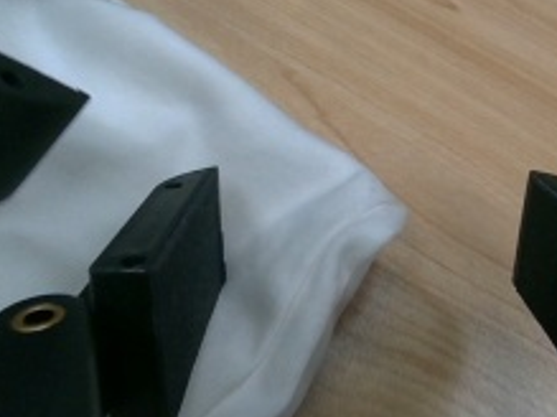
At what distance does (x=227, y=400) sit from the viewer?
8.3cm

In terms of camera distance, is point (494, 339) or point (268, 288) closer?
point (268, 288)

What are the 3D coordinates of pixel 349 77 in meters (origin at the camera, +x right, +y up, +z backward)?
(0.019, 0.035, -0.144)

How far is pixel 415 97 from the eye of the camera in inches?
5.65

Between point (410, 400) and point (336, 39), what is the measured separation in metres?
0.10

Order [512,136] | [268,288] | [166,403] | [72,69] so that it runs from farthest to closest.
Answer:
[512,136] → [72,69] → [268,288] → [166,403]

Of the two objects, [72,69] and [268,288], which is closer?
[268,288]

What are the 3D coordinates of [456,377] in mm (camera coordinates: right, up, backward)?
(35, -33, -109)

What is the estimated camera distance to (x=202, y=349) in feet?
0.28

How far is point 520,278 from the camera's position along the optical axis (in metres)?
0.10

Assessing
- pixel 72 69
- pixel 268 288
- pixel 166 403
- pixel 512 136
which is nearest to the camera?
pixel 166 403

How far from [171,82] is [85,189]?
2.6cm

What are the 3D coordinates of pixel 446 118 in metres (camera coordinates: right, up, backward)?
(0.044, 0.024, -0.141)

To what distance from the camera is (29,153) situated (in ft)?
0.26

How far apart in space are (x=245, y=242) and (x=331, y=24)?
85 millimetres

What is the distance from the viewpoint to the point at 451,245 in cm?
12.4

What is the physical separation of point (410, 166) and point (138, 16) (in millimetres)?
71

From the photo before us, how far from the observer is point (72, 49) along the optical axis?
11.3cm

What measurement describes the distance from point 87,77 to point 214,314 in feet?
0.18

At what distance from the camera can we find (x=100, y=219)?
0.312 ft

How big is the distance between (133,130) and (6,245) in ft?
0.09

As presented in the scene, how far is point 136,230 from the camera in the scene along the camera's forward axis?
7.4 cm

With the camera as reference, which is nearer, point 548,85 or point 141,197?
point 141,197
